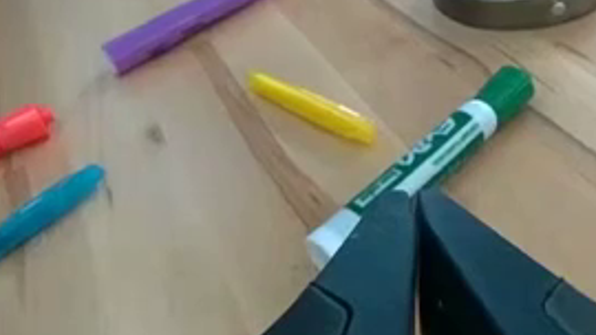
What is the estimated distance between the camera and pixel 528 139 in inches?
11.23

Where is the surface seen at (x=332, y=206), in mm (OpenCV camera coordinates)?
(14, 15, 285)

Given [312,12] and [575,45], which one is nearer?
[575,45]

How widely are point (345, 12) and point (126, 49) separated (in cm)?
12.1

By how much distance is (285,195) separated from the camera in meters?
0.296

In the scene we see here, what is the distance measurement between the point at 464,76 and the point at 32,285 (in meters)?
0.203

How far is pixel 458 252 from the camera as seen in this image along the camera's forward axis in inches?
3.29

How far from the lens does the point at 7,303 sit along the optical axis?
291mm

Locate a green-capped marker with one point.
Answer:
(424, 164)

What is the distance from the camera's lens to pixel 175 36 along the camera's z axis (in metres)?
0.404

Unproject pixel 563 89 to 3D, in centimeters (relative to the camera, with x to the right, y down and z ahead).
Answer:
(11.5, -3.4, 30.1)

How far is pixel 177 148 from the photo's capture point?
0.338 metres

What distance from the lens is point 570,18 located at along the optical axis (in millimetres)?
335

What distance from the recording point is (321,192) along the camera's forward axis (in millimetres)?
292

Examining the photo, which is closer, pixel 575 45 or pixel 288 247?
pixel 288 247

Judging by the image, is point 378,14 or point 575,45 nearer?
point 575,45

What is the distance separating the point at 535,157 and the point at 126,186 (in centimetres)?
17.5
